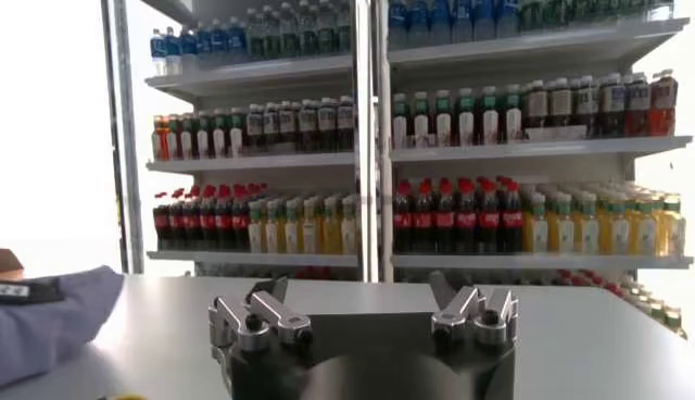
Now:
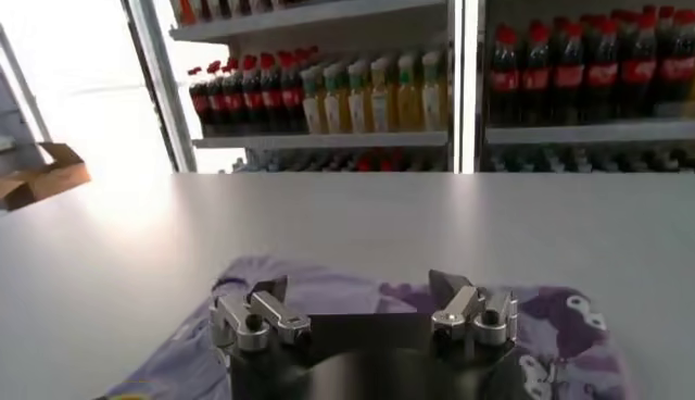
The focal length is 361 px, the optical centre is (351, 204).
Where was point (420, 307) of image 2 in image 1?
hidden
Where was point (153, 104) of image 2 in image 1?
[118, 218]
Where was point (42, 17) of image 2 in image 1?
[30, 137]
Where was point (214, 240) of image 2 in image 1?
[155, 326]
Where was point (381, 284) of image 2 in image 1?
hidden
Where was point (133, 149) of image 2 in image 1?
[83, 257]
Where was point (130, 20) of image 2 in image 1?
[117, 152]
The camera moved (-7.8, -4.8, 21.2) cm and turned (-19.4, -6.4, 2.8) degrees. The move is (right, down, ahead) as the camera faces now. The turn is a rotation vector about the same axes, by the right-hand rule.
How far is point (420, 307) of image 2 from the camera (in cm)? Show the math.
Match in image 1: hidden, so can't triangulate
Estimated depth: about 31.1 cm
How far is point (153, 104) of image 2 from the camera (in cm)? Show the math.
Match in image 1: (118, 218)
Lens distortion: small
Without the rotation = (118, 218) rotated by (19.4, 6.4, -2.8) degrees = (162, 106)
Parallax in x = 162 - 153 = 9 px, too small to triangulate
Estimated depth: about 119.4 cm
